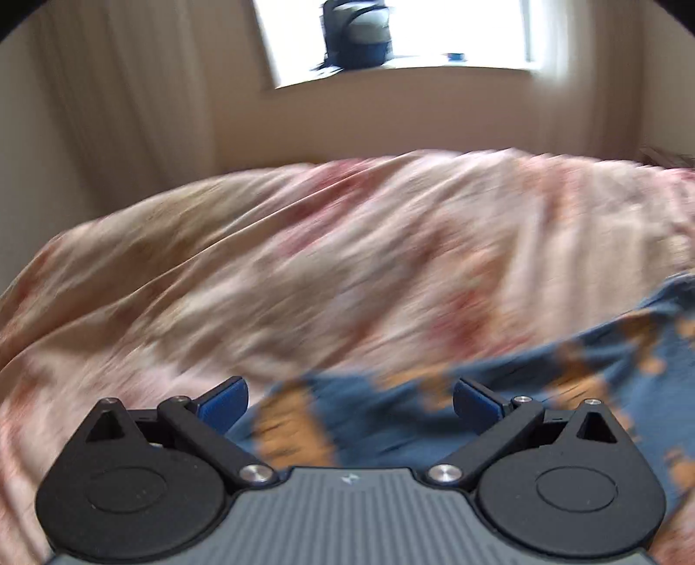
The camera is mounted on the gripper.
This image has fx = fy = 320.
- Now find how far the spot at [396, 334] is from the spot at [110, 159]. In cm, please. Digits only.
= 197.6
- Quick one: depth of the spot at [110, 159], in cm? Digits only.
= 133.7
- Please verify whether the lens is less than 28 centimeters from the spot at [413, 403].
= Yes
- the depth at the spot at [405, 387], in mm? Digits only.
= 211
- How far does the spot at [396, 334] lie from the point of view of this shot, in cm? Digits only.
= 24.6
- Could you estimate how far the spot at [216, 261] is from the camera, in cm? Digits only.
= 32.3
